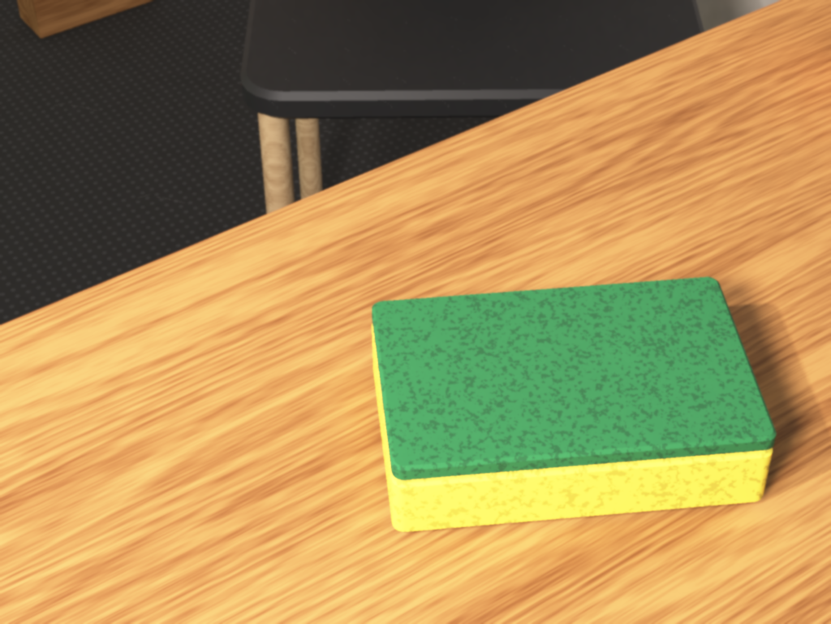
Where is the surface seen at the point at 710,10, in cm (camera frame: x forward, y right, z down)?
(211.7, 39.8, -40.7)

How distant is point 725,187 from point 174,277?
0.673 ft

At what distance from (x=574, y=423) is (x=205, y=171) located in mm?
1693

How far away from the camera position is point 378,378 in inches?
18.82

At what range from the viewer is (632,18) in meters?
1.512

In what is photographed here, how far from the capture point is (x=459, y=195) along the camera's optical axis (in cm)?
58.0

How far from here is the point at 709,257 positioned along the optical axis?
0.553 m

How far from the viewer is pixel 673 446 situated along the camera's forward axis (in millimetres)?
446

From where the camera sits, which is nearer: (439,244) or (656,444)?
(656,444)

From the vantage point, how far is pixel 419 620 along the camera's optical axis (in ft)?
1.432

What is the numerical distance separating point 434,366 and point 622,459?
0.209 feet

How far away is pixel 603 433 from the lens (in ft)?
1.474

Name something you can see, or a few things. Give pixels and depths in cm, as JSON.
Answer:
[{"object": "sponge", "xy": [566, 404], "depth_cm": 45.8}]

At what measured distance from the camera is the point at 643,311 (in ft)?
1.601

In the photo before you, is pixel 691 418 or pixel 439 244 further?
pixel 439 244

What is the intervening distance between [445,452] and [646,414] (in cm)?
6.0

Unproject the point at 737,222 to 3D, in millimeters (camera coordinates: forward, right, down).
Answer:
(567, 116, -32)
